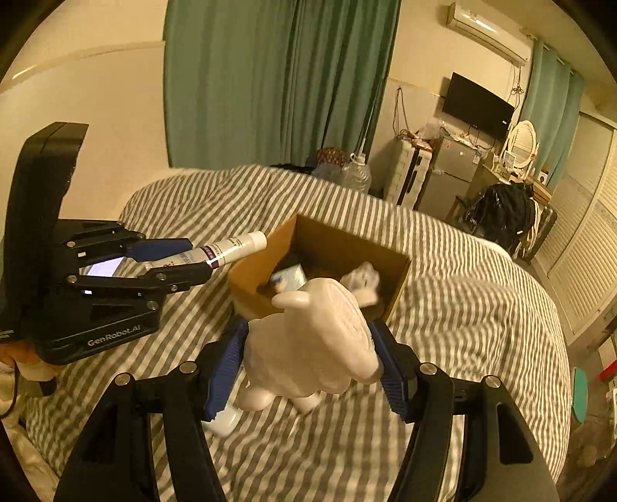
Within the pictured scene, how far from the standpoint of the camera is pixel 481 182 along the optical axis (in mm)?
1711

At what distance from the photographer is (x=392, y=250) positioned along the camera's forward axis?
369 mm

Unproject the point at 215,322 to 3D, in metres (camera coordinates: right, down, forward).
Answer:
(-0.149, 0.101, 0.352)

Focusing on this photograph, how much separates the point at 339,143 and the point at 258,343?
8.334 feet

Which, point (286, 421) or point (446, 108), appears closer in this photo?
point (286, 421)

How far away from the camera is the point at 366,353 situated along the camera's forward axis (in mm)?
81

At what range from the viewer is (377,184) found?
2.31m

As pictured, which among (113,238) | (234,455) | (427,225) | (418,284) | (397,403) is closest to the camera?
(397,403)

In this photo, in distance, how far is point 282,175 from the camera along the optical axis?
604mm

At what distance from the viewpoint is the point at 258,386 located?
3.56 inches

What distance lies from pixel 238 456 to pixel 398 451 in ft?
0.62

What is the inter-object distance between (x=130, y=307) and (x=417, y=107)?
2.42 metres

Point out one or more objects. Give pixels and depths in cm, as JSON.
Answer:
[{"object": "figurine", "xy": [316, 340], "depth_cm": 8.3}]

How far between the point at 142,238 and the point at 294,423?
28.5cm

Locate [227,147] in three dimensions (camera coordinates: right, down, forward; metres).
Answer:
(-0.517, -0.709, 1.341)

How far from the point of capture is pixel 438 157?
1625 mm

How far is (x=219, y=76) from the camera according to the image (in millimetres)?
952

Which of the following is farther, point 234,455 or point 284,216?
point 284,216
